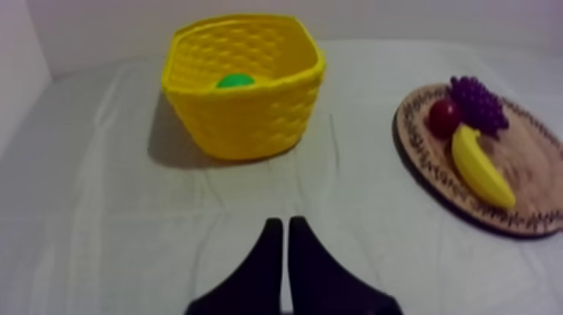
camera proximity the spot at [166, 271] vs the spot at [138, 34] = spot at [166, 271]
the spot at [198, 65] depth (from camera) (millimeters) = 493
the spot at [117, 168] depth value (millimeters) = 399
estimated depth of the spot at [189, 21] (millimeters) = 595
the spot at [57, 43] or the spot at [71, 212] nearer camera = spot at [71, 212]
